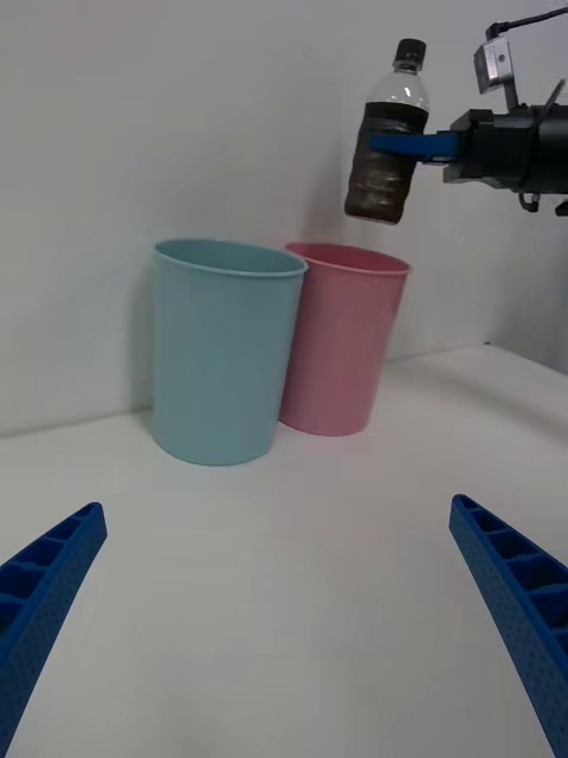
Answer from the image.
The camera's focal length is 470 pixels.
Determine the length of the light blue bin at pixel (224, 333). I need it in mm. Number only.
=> 256
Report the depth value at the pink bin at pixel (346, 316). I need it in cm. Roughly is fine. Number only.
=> 51
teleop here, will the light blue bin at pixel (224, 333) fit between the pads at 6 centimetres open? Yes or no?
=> no
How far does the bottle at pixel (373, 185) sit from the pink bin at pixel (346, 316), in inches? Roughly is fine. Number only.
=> 5
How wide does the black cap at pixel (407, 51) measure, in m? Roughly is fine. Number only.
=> 0.03
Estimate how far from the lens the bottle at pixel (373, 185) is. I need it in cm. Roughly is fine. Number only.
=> 47
